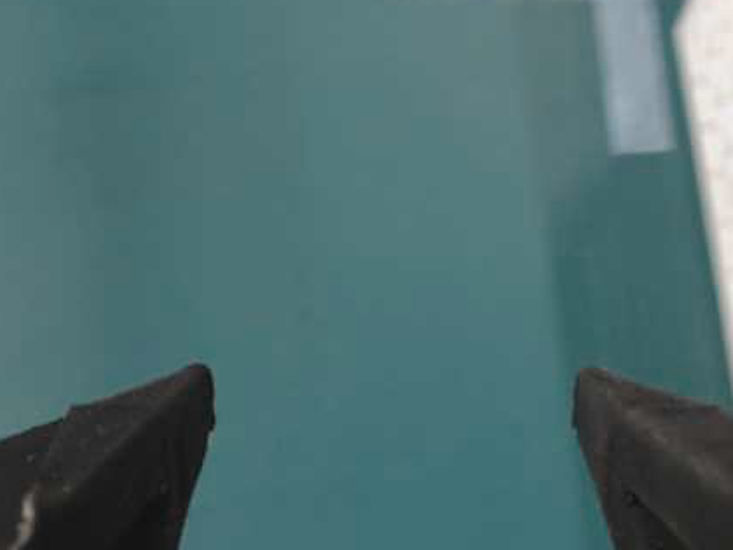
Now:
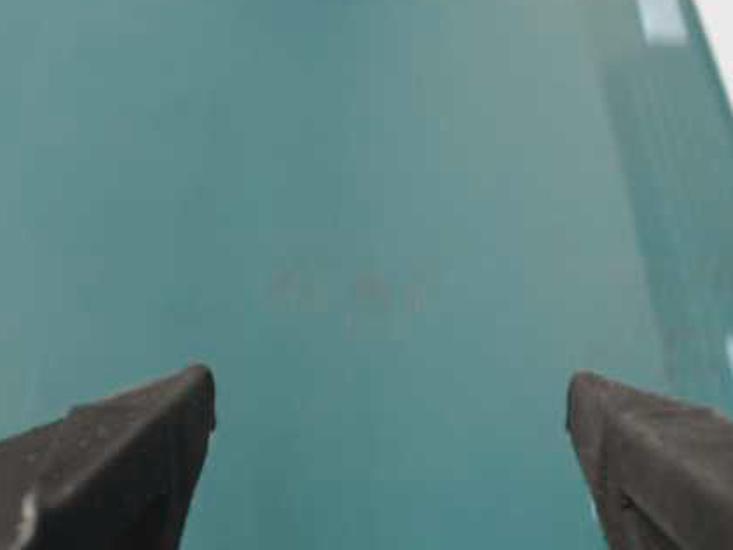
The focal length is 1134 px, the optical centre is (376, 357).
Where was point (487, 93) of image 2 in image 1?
[389, 293]
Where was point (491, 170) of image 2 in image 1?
[390, 448]
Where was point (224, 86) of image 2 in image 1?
[25, 319]
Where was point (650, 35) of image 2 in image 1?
[616, 144]
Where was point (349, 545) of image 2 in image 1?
out of view
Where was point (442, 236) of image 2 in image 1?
out of view
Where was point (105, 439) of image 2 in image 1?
on the gripper
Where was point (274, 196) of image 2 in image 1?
hidden
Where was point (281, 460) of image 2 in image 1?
out of view
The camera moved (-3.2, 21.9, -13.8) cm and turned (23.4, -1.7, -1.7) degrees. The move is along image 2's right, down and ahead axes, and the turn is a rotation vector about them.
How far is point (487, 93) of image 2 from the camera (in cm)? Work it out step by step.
Match in image 1: (389, 293)
Lens distortion: small
Corrected for the turn = (389, 293) rotated by (-23.4, 1.7, 1.7) degrees = (420, 775)
Parallax in y = 775 - 93 = 682 px
Pixels from centre = 775 - 357 = 418 px
Depth = (focal length * move down - pixels from centre * move ahead) / parallax = (1134 * 21.9 - 418 * (-13.8)) / 682 = (24834.6 - (-5768.4)) / 682 = 30603 / 682 = 44.9 cm
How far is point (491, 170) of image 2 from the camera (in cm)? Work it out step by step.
Match in image 1: (390, 448)
Lens distortion: small
Corrected for the turn = (390, 448) rotated by (-23.4, 1.7, 1.7) degrees = (418, 961)
Parallax in y = 961 - 170 = 791 px
Pixels from centre = 961 - 357 = 604 px
Depth = (focal length * move down - pixels from centre * move ahead) / parallax = (1134 * 21.9 - 604 * (-13.8)) / 791 = (24834.6 - (-8335.2)) / 791 = 33169.8 / 791 = 41.9 cm
